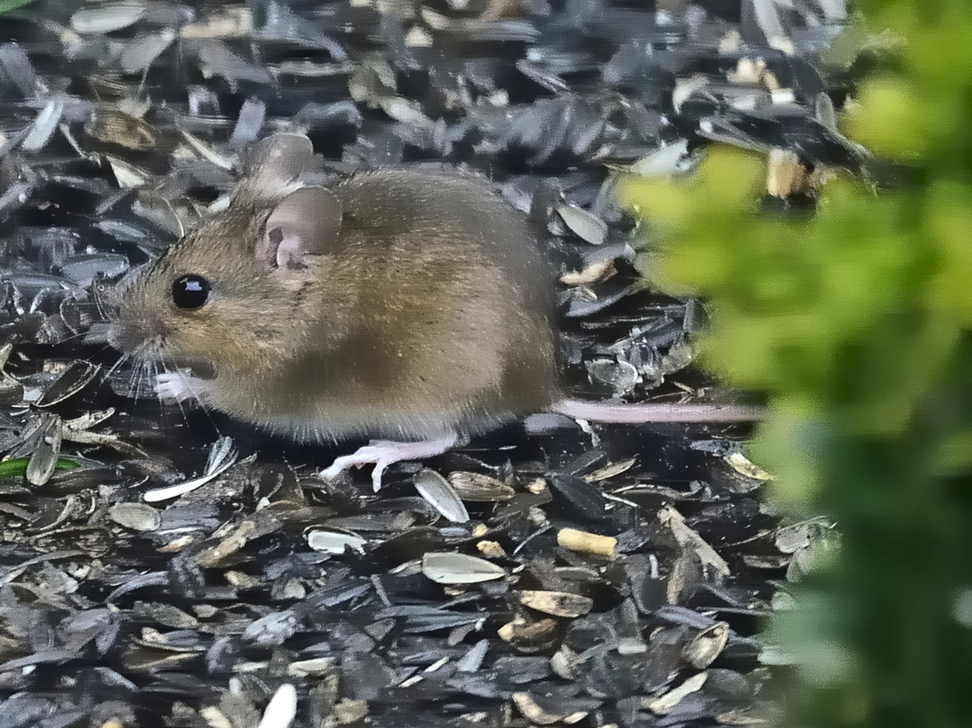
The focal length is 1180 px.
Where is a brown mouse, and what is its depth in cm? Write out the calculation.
Location: (361, 309)
Endpoints: (135, 279), (753, 415)
Span in the image = √((753 − 135)² + (415 − 279)²) = 633 px
Real span ≈ 10.4 cm
Distance = focal length × real span / span in the image = 1180 × 10.4 / 633 = 19.4 cm
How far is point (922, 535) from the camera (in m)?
0.102
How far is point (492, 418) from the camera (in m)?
0.190
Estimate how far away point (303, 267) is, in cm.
19.9
